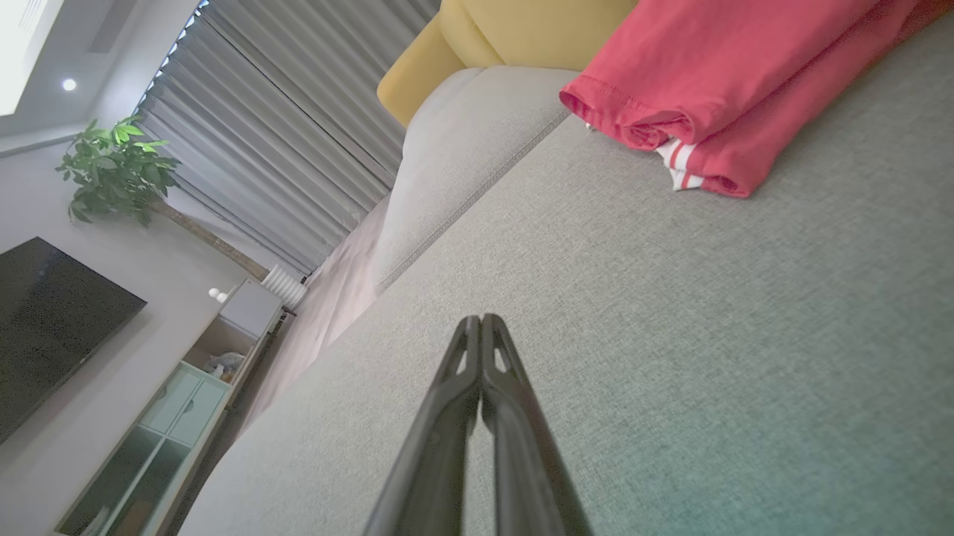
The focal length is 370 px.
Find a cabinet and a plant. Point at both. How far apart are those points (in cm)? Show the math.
Cabinet: pixel (172, 402), depth ≈ 193.7 cm
Plant: pixel (112, 172), depth ≈ 254.4 cm
Gap across the image ≈ 178.5 cm
Depth gap = 254.4 - 193.7 = 60.7 cm
Straight-line distance = √(gap across the image² + depth gap²) = √(178.5² + 60.7²) = 188.5 cm
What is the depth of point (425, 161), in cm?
89.5
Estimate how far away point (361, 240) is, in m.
3.12
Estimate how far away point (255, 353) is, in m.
2.58
